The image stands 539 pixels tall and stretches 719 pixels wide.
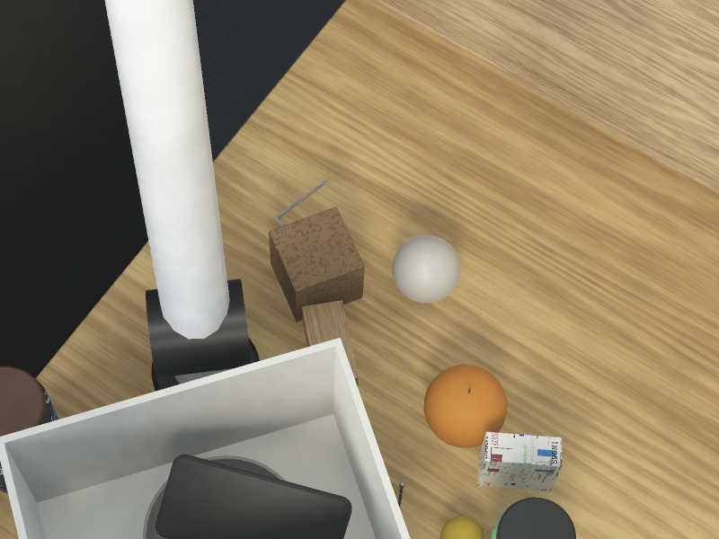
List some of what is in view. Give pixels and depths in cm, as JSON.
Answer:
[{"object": "box", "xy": [519, 461], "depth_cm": 139.1}]

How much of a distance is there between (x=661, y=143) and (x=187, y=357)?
55.4cm

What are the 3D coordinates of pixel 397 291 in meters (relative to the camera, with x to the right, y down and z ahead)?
(0.038, 0.022, 1.543)

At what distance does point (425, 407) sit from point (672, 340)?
26.6cm

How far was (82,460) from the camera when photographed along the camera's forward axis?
1.379 metres

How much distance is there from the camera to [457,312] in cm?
153.5

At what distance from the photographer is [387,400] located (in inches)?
58.78

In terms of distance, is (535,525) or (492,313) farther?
(492,313)

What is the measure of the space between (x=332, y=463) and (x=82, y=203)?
0.766 metres

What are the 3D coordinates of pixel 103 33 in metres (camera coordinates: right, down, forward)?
(-0.308, -0.284, 1.877)

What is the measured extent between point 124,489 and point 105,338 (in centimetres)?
15.6

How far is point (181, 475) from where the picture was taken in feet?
4.418

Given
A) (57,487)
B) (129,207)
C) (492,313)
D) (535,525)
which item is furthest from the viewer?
(129,207)

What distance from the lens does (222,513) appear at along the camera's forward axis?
1.355m

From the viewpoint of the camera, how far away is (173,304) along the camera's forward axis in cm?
131.0

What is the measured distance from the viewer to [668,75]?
1.492 meters

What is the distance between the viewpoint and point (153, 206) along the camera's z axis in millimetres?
1210
